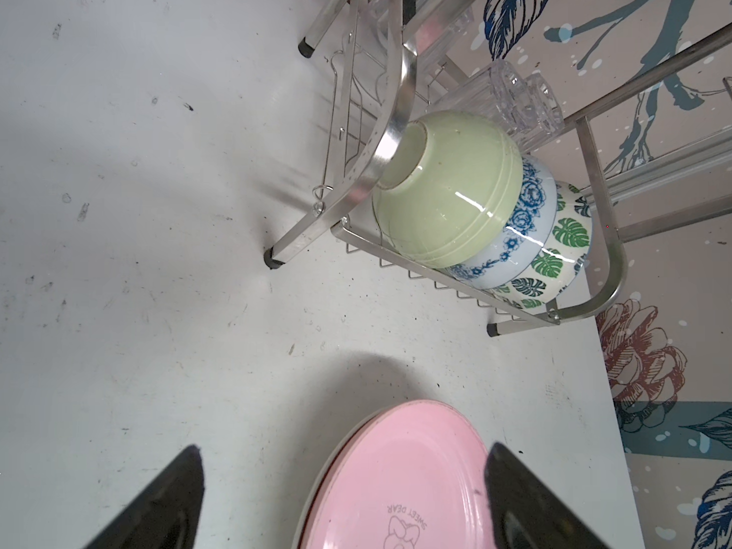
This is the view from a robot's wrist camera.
Stitching this image onto the left end of a panorama, would the blue flowered bowl seen at <506, 257> sit nearer the stitch line than the far edge?
yes
If you pull the leaf-print bowl seen at <552, 270> toward the centre of the photo, on which side of it are you, left or right?
left
Say someone nudges the blue flowered bowl seen at <506, 257> straight away from the middle of the picture. Would it slide right or left?
right
